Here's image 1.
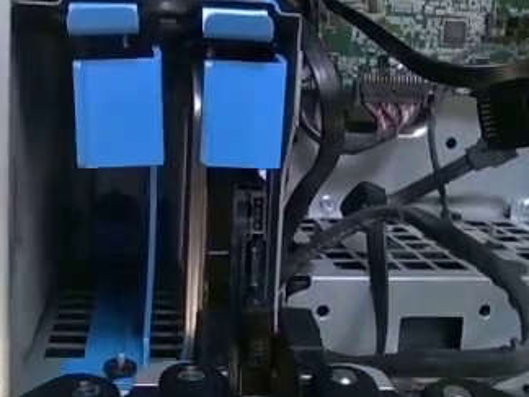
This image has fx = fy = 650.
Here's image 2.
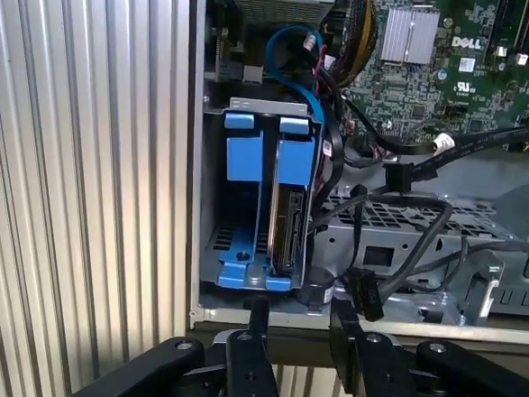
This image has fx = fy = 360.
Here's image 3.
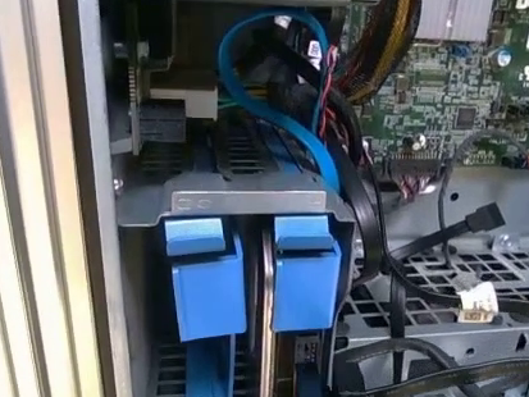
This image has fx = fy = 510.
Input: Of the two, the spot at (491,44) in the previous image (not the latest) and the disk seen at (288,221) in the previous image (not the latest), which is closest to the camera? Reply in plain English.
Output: That would be the disk seen at (288,221) in the previous image (not the latest).
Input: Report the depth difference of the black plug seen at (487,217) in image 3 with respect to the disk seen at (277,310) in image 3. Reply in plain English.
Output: The black plug seen at (487,217) in image 3 is farther by 12 cm.
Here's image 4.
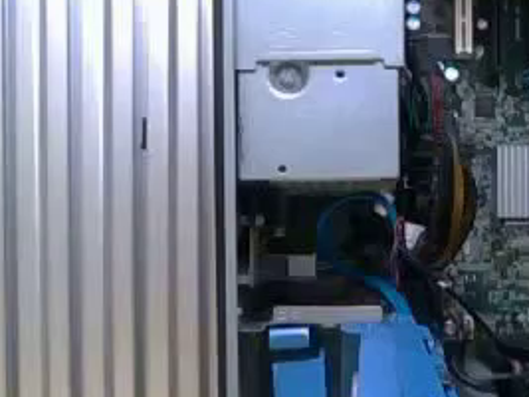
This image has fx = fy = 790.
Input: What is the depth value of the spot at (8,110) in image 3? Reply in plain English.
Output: Its depth is about 27 cm.
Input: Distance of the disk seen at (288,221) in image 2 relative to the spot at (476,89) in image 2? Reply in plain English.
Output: That's roughly 23 cm.
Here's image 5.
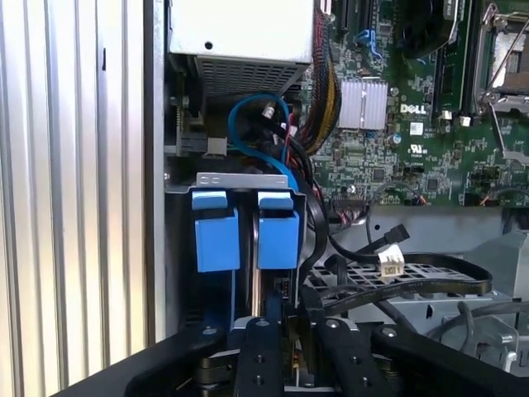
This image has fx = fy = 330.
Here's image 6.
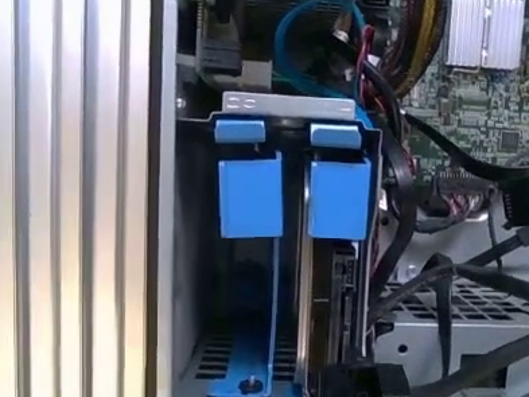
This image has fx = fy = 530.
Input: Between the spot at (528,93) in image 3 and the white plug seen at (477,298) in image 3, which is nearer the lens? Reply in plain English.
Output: Should be the white plug seen at (477,298) in image 3.
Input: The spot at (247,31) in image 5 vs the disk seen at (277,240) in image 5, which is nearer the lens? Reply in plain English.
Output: The spot at (247,31) in image 5, I think.
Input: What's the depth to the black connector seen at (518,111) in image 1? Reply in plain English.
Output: 13 cm, roughly.
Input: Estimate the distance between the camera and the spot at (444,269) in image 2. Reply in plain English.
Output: Roughly 29 cm from the viewpoint.
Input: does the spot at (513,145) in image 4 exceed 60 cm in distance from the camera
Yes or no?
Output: No.
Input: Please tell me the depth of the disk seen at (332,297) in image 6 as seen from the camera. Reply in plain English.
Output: The camera is 19 cm from the disk seen at (332,297) in image 6.
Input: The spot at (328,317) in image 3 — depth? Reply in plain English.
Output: Approximately 16 cm.
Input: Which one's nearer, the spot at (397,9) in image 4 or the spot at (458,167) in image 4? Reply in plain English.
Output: The nearer one is the spot at (397,9) in image 4.
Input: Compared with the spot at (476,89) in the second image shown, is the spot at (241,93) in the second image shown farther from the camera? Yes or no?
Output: No.
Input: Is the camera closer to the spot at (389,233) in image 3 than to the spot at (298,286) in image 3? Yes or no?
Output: No.
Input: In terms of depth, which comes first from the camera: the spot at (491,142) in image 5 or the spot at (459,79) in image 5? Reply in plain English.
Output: Pretty sure it's the spot at (459,79) in image 5.
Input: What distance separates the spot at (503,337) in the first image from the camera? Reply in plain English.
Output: Approximately 25 cm.
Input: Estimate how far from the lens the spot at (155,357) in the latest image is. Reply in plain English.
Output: Approximately 17 cm.
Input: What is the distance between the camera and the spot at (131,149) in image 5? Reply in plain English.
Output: Its depth is about 30 cm.
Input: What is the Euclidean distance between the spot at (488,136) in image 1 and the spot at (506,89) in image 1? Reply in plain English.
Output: That's roughly 1 cm.
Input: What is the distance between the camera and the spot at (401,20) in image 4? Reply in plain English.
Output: Roughly 31 cm from the viewpoint.
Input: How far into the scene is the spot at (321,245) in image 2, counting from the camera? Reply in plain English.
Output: It's 29 cm away.
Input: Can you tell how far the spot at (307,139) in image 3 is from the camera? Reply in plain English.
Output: Close to 19 cm.
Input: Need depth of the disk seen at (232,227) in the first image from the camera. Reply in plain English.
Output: It's about 17 cm away.
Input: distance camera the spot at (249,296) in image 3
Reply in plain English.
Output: Depth: 16 cm.
